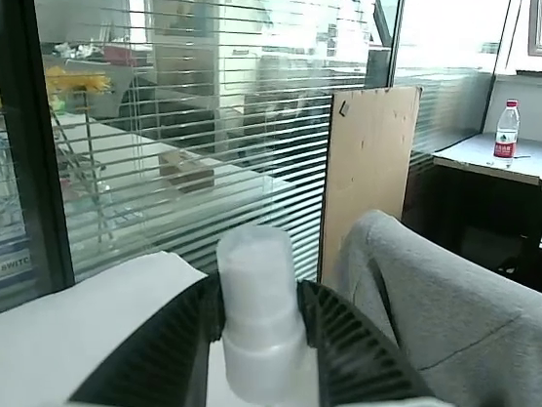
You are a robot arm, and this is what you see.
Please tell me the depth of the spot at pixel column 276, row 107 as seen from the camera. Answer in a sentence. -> Seen from the camera, the spot at pixel column 276, row 107 lies at a depth of 96.4 cm.
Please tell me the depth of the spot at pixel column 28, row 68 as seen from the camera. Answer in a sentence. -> Seen from the camera, the spot at pixel column 28, row 68 lies at a depth of 55.5 cm.
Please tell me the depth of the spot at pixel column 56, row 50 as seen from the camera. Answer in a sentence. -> Seen from the camera, the spot at pixel column 56, row 50 lies at a depth of 60.5 cm.
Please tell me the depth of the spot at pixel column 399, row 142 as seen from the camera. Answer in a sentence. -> Seen from the camera, the spot at pixel column 399, row 142 lies at a depth of 130.7 cm.
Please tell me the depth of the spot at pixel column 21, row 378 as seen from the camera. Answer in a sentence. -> Seen from the camera, the spot at pixel column 21, row 378 lies at a depth of 49.5 cm.
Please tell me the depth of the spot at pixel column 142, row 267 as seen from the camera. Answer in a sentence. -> Seen from the camera, the spot at pixel column 142, row 267 lies at a depth of 71.8 cm.
